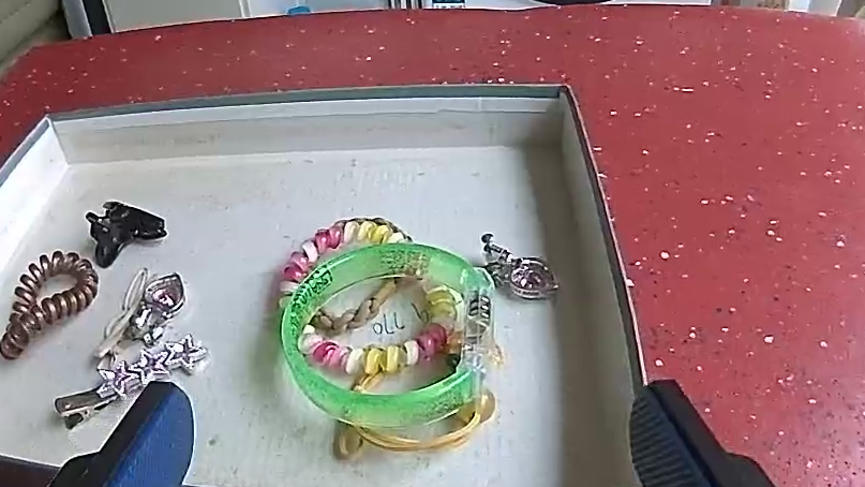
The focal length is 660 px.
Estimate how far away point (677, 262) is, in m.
0.27
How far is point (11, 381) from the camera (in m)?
0.24
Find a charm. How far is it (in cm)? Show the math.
Location: (524, 277)
Edge pixels: (484, 256), (554, 292)
Size in pixels = sqrt((554 - 484)^2 + (292 - 256)^2) = 79 px
True size ≈ 3.1 cm
Depth = focal length * true size / size in pixels = 660 * 3.1 / 79 = 25.9 cm
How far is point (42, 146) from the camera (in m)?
0.33
